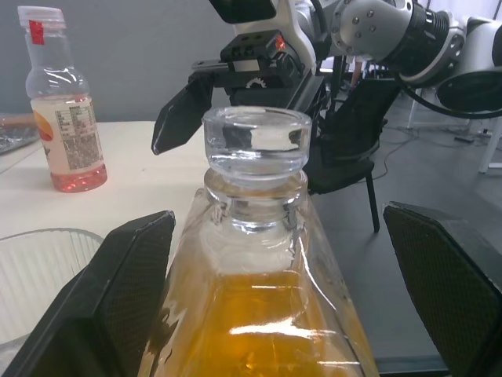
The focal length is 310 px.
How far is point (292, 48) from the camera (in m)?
0.21
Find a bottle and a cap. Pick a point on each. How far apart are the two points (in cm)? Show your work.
Bottle: pixel (56, 86), depth: about 32.5 cm
Cap: pixel (51, 17), depth: about 31.1 cm
Offset across the image: about 6.6 cm
Depth offset = 32.5 - 31.1 = 1.4 cm
Straight-line distance = sqrt(offset across the image^2 + depth offset^2) = sqrt(6.6^2 + 1.4^2) = 6.7 cm
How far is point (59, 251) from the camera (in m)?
0.15
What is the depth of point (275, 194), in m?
0.09
